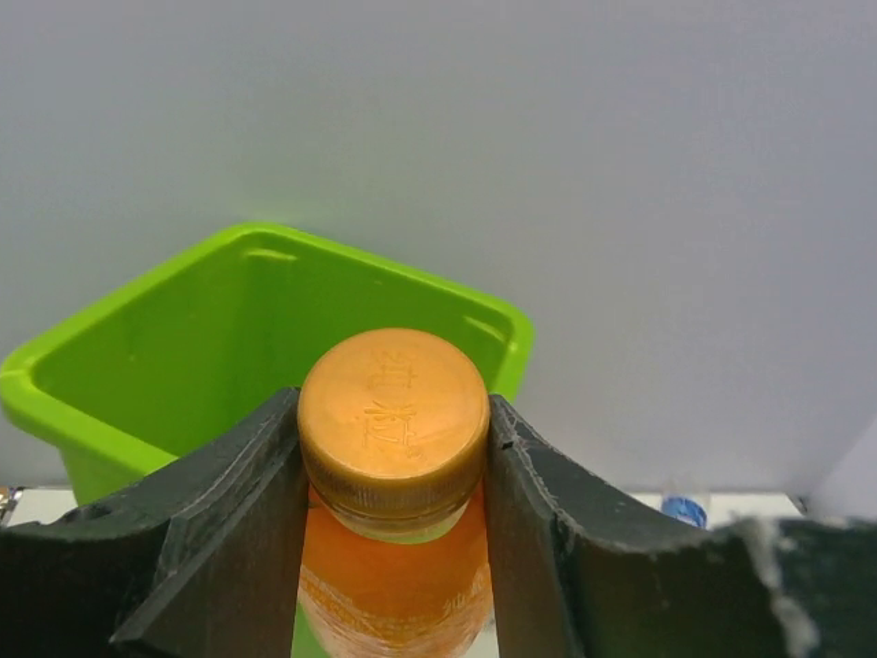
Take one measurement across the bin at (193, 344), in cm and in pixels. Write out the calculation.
Actual span ≈ 35.8 cm
Edges: (0, 402), (473, 290)
Span in the image = √((473 - 0)² + (402 - 290)²) = 486 px
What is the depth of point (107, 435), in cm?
34.1
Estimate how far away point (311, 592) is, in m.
0.14
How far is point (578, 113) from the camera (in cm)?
54.2
